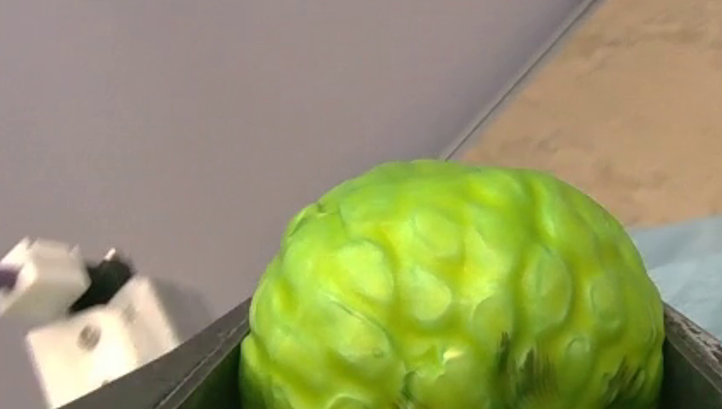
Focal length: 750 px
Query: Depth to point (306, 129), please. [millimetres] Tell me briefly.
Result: The distance from the camera to point (306, 129) is 719mm.
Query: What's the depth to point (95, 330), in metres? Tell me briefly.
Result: The camera is separated from point (95, 330) by 0.225m.
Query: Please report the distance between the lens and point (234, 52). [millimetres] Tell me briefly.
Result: The z-distance from the camera to point (234, 52) is 655mm.
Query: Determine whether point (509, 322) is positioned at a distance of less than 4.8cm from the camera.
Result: No
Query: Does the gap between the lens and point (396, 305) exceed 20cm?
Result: No
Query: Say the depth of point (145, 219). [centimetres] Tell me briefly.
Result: Seen from the camera, point (145, 219) lies at a depth of 67.1cm.
